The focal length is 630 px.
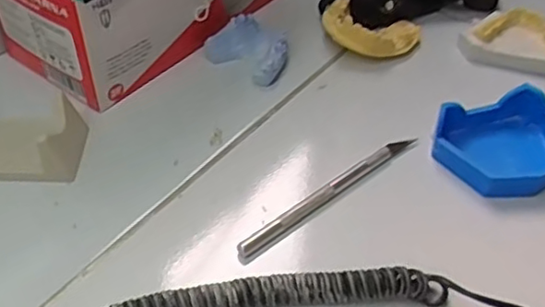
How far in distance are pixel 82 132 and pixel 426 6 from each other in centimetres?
27.4

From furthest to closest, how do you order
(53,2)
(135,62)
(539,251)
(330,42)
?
(539,251) > (330,42) > (135,62) > (53,2)

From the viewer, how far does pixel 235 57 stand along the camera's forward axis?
0.45 m

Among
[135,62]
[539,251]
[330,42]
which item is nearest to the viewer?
[135,62]

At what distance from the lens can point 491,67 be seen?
1.478 feet

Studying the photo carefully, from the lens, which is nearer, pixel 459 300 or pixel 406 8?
pixel 459 300

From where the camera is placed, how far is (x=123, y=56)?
40.2 cm

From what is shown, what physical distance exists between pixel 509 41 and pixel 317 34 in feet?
0.45

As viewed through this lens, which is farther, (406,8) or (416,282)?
(406,8)

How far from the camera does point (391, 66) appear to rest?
1.490ft

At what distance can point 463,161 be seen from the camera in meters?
0.37

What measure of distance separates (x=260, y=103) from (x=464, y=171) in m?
0.15

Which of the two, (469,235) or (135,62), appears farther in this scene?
(469,235)

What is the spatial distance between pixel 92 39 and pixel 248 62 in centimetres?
11.7

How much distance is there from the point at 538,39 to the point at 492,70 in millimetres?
37

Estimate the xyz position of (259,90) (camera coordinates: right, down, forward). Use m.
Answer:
(-0.009, -0.044, 0.447)

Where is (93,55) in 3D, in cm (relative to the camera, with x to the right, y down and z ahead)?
(-10.9, -5.9, 38.4)

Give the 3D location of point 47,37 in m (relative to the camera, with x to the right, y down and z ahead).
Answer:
(-0.140, -0.072, 0.393)

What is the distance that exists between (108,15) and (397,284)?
22.5cm

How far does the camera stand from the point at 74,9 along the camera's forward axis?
35.9 centimetres

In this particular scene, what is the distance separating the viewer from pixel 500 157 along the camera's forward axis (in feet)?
1.27

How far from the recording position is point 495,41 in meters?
0.45

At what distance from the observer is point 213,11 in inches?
17.44
